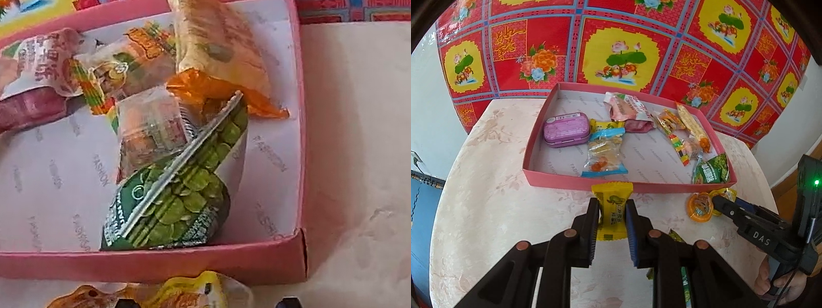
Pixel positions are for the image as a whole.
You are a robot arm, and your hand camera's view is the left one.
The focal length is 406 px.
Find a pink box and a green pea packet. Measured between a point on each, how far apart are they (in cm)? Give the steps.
Pink box: at (91, 268), depth ≈ 13.1 cm
Green pea packet: at (176, 192), depth ≈ 11.1 cm
Gap across the image ≈ 4.0 cm
Depth gap = 13.1 − 11.1 = 2.0 cm
Total distance = √(gap across the image² + depth gap²) = √(4.0² + 2.0²) = 4.5 cm
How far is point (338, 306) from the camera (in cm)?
12.4
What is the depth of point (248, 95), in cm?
16.0
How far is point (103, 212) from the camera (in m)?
0.170
